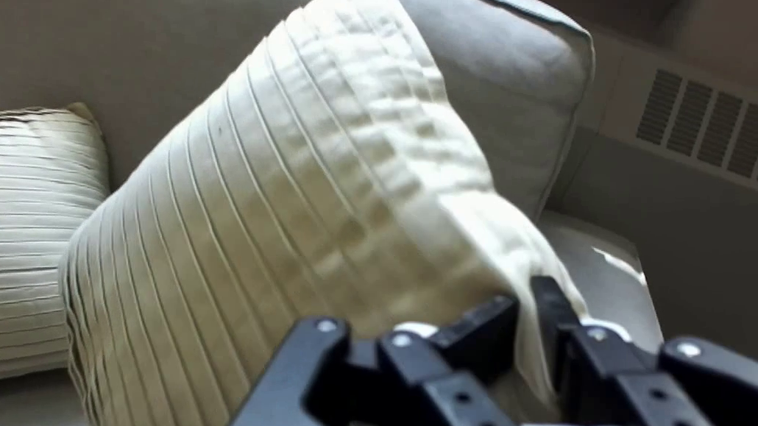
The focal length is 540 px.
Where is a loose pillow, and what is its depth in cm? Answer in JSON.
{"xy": [9, 263], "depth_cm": 46.7}
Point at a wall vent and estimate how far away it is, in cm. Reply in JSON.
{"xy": [743, 140], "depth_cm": 82.5}
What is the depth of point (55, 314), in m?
0.488
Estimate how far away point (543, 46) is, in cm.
57.9
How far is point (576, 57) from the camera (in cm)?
58.9
